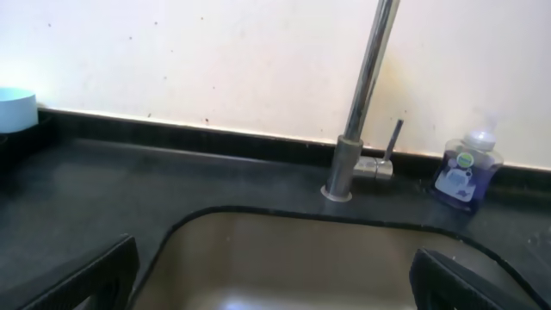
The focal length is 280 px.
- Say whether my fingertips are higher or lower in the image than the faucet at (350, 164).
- Lower
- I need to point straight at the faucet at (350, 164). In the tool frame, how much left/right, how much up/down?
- 4.1 in right, 4.8 in down
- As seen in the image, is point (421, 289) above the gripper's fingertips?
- No
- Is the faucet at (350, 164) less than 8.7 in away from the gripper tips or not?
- No
